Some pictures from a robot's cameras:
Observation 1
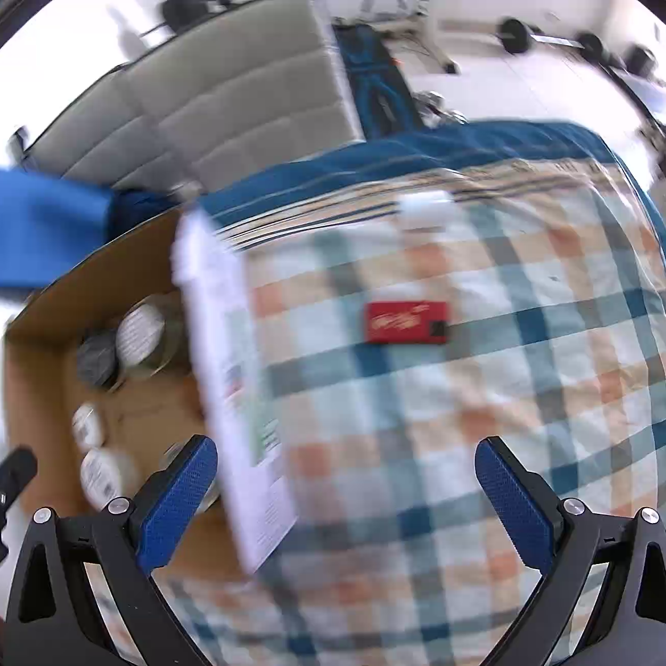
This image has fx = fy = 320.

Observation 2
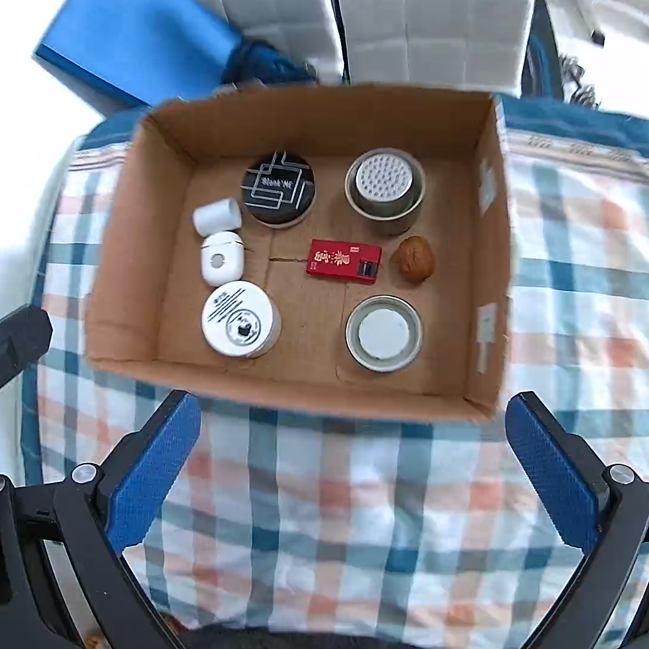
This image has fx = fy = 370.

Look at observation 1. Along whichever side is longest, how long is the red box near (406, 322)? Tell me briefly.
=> It's about 0.069 metres long.
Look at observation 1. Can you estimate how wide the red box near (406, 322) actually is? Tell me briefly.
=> 0.036 metres wide.
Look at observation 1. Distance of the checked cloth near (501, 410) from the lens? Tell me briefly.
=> Roughly 0.239 metres from the viewpoint.
